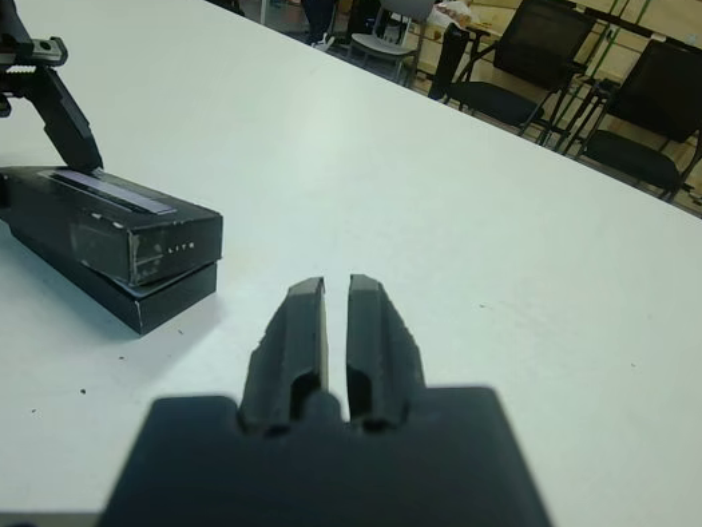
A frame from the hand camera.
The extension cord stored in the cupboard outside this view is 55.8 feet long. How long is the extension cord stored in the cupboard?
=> The extension cord is 55.8 feet long.
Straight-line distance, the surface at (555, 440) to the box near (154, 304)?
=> 21 cm
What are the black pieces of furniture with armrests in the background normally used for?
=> They are normally used for sitting on.
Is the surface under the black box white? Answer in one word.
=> Yes
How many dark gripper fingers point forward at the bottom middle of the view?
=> Two fingers
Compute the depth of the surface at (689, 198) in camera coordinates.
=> 221 cm
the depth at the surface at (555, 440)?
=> 20 cm
